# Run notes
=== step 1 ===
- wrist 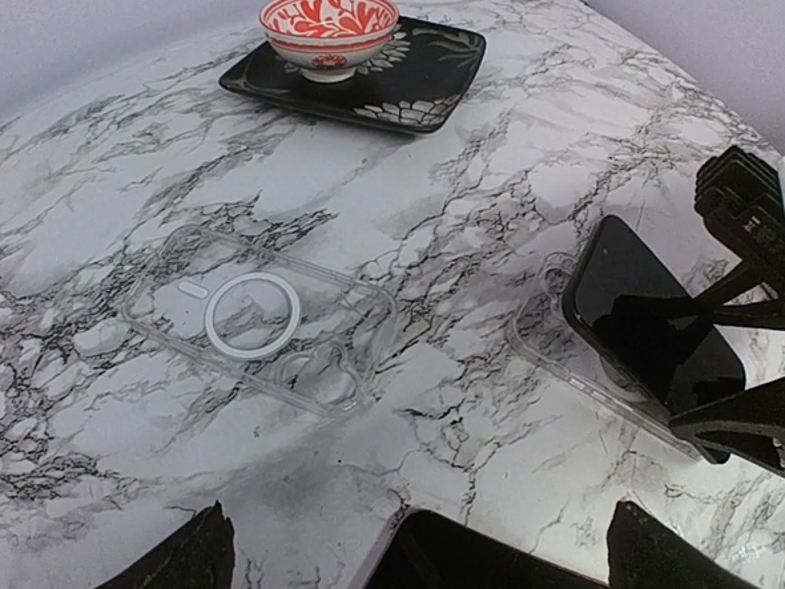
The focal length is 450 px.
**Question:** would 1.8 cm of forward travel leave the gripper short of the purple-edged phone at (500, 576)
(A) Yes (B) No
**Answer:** (A)

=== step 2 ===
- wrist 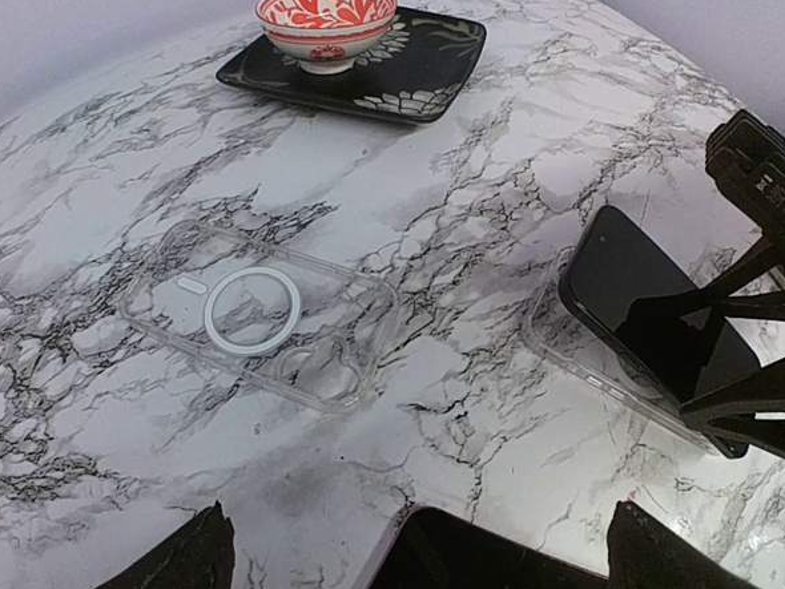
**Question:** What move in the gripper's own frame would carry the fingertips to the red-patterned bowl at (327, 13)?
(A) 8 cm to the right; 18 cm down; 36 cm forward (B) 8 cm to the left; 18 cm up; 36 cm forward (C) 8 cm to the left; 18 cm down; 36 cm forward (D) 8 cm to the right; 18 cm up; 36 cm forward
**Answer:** (B)

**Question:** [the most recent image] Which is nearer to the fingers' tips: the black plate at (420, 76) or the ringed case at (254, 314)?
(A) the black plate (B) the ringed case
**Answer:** (B)

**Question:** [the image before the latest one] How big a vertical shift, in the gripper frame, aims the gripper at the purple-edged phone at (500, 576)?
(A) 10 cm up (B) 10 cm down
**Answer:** (B)

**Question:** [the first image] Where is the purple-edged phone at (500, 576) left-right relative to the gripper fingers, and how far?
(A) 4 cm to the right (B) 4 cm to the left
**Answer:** (A)

